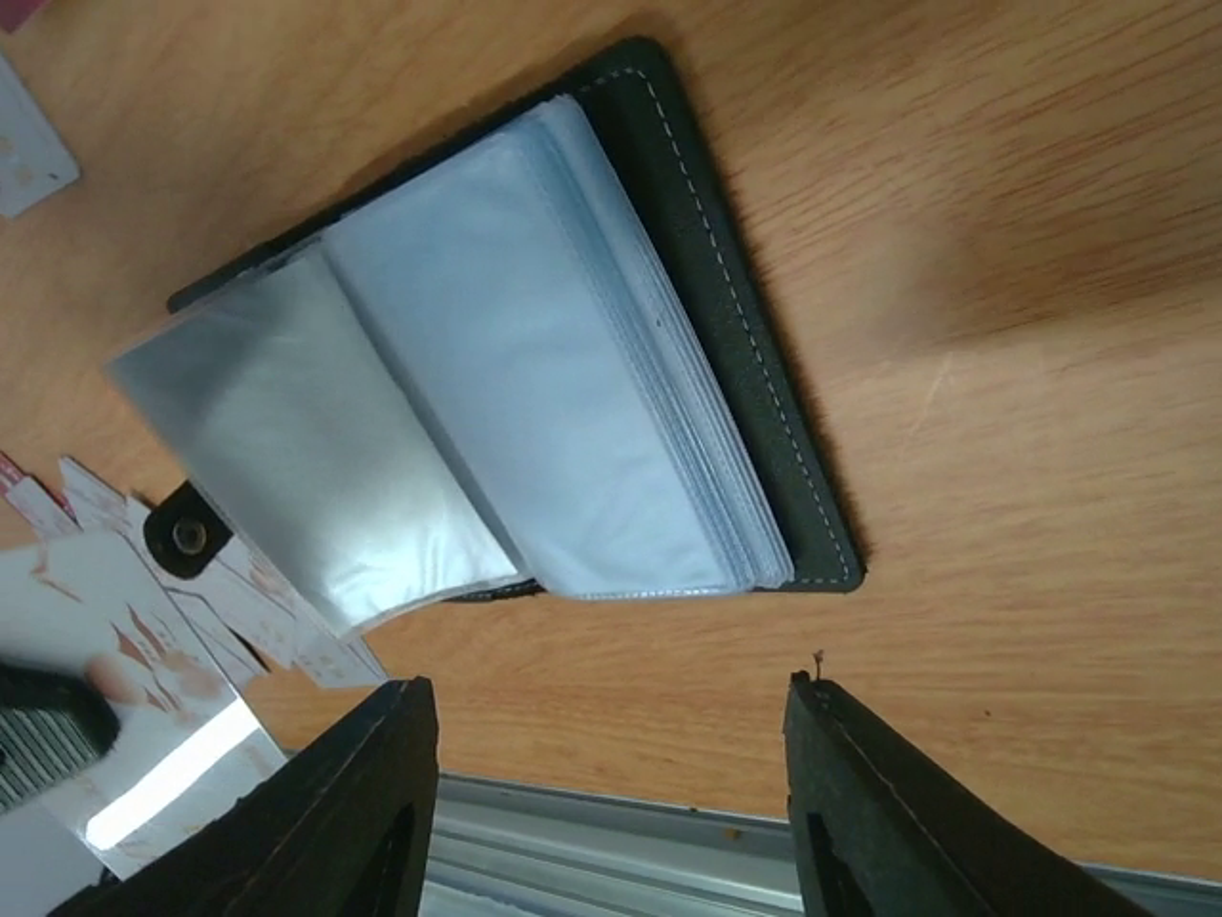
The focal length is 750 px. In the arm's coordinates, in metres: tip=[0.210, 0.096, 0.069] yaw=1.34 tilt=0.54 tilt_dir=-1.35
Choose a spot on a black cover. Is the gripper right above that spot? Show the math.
Black cover: pixel (631, 90)
Spot straight below the gripper: (760, 470)
Gap right in the picture ≈ -0.027 m
Gap up in the picture ≈ 0.059 m
Picture right, in the arm's axes = (cos(yaw), sin(yaw)) = (cos(1.34), sin(1.34)) = (0.229, 0.973)
Picture up, in the arm's axes = (-sin(yaw), cos(yaw)) = (-0.973, 0.229)
Move = gap right · picture right + gap up · picture up = -0.027 · (0.229, 0.973) + 0.059 · (-0.973, 0.229) = (-0.064, -0.013) m
New position = tip + move = (0.210, 0.096) + (-0.064, -0.013) = (0.146, 0.083) m
Distance to move = √((-0.064)² + (-0.013)²) = 0.065 m
Lined up (within 0.02 m)? 0.065 ≥ 0.02, so no
